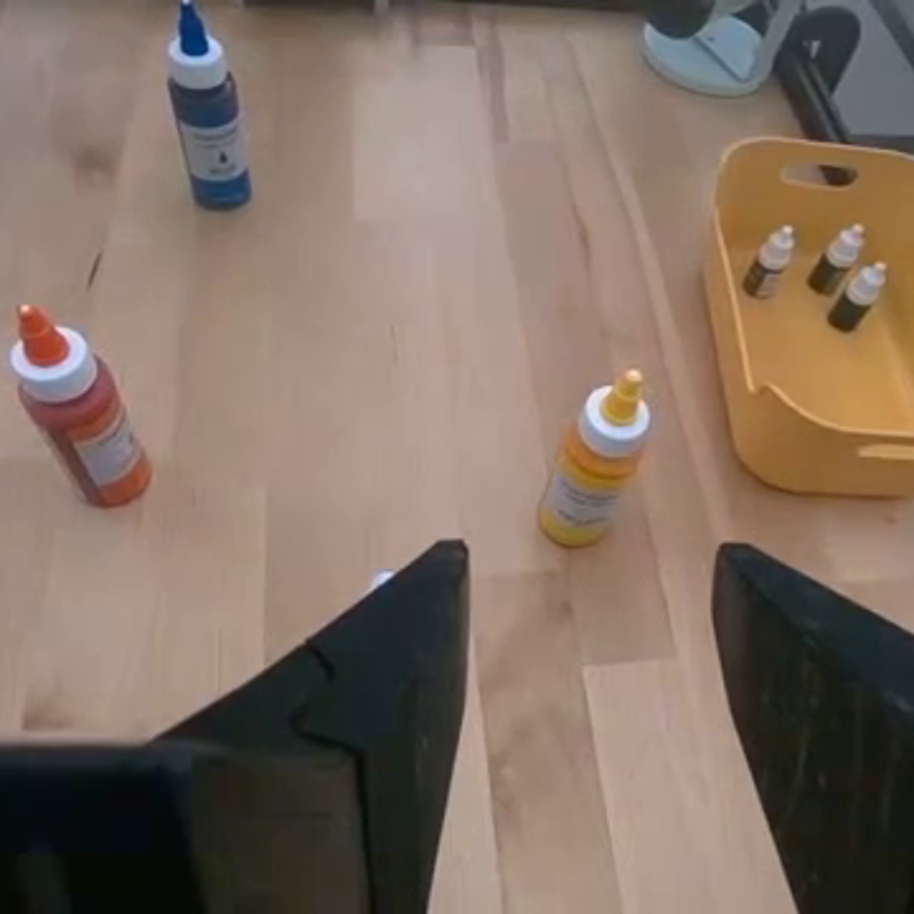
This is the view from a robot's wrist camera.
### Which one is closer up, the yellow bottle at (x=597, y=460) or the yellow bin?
The yellow bottle.

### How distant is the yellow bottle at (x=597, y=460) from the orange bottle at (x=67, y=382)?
8 inches.

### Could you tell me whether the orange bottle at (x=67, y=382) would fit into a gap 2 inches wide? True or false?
True.

